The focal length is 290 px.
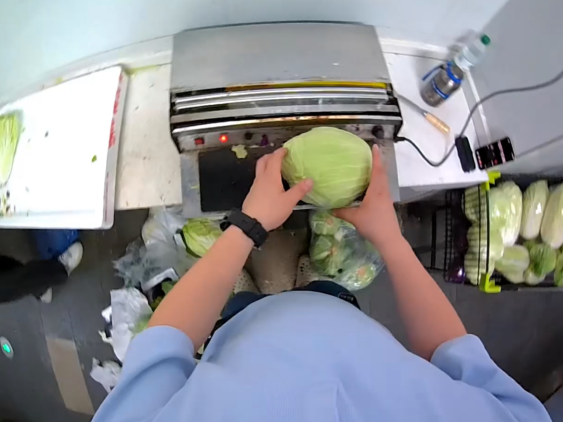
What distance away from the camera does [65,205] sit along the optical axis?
0.619m

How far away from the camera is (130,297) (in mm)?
994

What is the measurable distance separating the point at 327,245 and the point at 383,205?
93.5 cm

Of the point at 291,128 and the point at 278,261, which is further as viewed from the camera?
the point at 278,261

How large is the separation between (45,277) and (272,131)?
167.4cm

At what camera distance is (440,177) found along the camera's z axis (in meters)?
0.724

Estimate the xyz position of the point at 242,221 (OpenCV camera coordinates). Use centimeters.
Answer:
(-5.4, 1.5, 39.6)

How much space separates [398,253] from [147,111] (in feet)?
2.344

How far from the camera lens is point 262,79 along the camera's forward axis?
556 mm

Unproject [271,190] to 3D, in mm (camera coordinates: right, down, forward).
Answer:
(-14, -31, 432)

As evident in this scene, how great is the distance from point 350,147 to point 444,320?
323 millimetres

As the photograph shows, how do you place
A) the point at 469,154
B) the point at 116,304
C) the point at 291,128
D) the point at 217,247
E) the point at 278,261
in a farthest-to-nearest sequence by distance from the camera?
the point at 278,261 → the point at 116,304 → the point at 469,154 → the point at 291,128 → the point at 217,247

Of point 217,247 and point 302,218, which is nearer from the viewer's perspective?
point 217,247

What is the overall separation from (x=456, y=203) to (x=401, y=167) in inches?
17.92

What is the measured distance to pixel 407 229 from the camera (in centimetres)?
152.3

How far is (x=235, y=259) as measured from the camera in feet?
1.259

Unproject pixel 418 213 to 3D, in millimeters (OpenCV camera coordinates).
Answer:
(751, 17, 1447)

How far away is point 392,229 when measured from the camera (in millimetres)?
428

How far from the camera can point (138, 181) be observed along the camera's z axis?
0.688 m

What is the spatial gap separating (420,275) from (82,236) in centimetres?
165.7

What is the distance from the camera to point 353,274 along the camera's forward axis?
1.331 m

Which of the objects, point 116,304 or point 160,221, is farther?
point 160,221

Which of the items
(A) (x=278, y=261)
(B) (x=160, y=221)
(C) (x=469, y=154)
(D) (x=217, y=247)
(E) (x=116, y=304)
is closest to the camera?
(D) (x=217, y=247)
